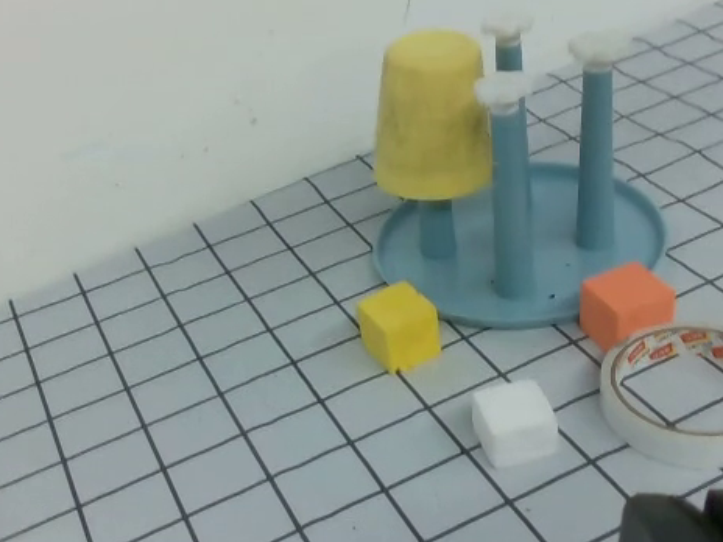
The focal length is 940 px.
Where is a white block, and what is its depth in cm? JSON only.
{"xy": [516, 424], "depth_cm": 46.7}
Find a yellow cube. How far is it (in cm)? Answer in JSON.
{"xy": [398, 320], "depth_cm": 53.6}
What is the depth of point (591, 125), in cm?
56.0
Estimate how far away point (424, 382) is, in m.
0.545
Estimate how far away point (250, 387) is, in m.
0.566
